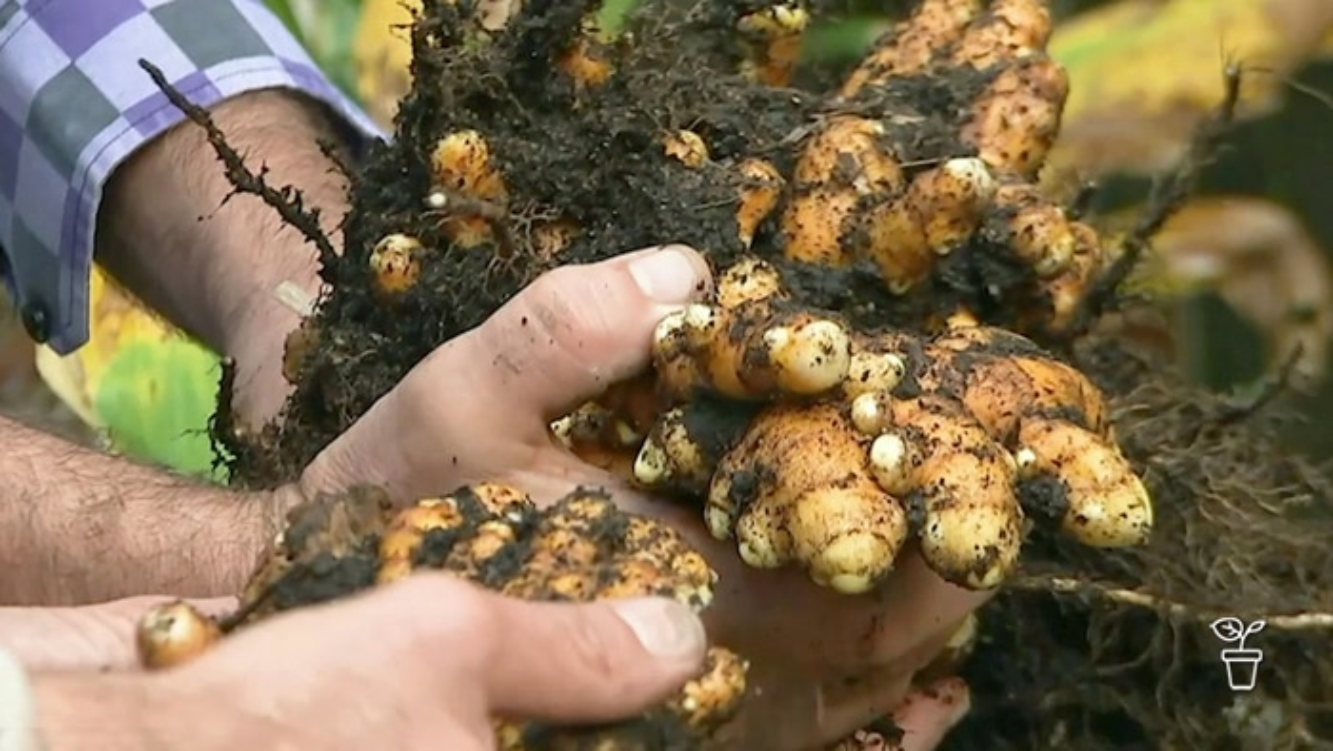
Prompt: How much distance separates the camera from the turmeric root at <808, 500>?
[A] 25.3 cm
[B] 15.0 cm
[C] 42.7 cm
Response: C

Prompt: Is pixel <743, 113> further back in the scene than pixel <322, 548>?
[A] Yes
[B] No
Response: A

Prompt: Estimate the real-world distance between the turmeric root at <808, 500> and pixel <322, 548>.
[A] 8.8 cm
[B] 4.3 cm
Response: A

Prompt: Which is closer to where the photo was taken from, pixel <616, 410> or pixel <65, 504>?
[A] pixel <616, 410>
[B] pixel <65, 504>
Response: A

